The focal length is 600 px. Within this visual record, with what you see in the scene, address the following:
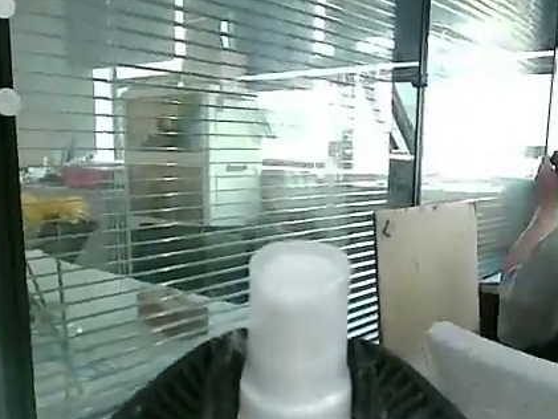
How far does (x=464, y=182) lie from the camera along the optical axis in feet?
4.750

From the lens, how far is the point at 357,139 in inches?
44.35

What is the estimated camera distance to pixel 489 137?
150.1 cm

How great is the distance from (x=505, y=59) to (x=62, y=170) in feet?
3.865

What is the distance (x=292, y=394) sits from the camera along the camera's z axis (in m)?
0.117

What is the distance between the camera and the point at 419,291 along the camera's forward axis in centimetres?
119.9

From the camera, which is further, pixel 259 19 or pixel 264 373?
pixel 259 19

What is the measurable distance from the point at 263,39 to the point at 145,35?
0.683ft

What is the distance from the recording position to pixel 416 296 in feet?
3.918

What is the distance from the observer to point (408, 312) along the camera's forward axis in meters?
1.183

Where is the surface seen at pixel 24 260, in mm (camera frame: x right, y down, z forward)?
(-278, 57, 674)

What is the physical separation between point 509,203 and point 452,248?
0.477m

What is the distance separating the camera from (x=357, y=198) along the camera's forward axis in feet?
3.775

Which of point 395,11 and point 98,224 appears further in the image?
point 395,11

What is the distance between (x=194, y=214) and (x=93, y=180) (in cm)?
15.9

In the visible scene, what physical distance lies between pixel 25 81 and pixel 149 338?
0.364m

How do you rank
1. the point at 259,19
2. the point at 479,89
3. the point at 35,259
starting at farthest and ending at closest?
the point at 479,89
the point at 259,19
the point at 35,259

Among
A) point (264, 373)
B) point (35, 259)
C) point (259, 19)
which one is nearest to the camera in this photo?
point (264, 373)

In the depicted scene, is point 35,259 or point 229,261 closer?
point 35,259

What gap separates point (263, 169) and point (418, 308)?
47.7cm

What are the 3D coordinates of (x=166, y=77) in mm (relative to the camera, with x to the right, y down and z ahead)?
(-146, -171, 804)

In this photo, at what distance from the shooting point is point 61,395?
74.8 cm

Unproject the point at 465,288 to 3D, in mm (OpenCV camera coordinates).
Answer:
(418, 176, 1307)
